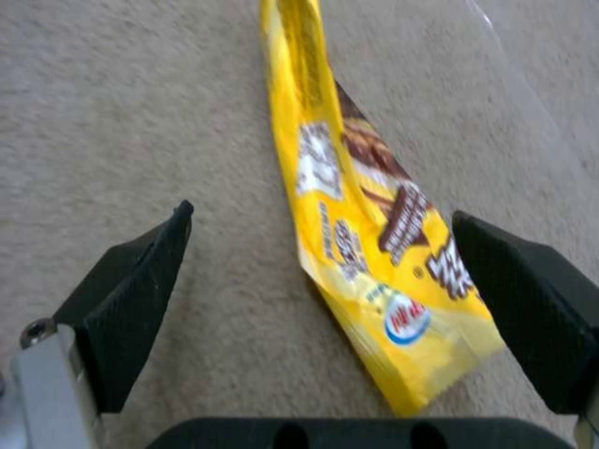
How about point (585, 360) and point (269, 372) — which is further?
point (269, 372)

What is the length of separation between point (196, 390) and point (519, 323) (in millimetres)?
113

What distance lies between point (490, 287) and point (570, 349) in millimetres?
30

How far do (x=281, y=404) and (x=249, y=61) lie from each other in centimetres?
14.9

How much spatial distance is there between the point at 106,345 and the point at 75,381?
0.41 inches

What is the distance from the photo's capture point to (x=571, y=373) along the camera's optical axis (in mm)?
72

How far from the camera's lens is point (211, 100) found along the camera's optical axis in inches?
6.72

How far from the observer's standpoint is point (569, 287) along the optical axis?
7.8 cm

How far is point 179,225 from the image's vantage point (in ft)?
0.357

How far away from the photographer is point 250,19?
20.4 cm

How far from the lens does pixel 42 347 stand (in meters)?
0.061

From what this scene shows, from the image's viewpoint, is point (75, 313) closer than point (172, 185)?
Yes

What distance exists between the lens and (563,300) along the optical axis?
75mm

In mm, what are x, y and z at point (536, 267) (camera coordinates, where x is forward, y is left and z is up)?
(84, -65, -8)

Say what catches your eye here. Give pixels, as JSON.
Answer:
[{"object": "yellow wrapper", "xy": [367, 249]}]

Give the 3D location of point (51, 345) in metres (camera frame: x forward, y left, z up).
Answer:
(0.061, 0.050, -0.018)

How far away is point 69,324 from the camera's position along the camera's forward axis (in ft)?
0.216

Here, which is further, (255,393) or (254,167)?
(254,167)
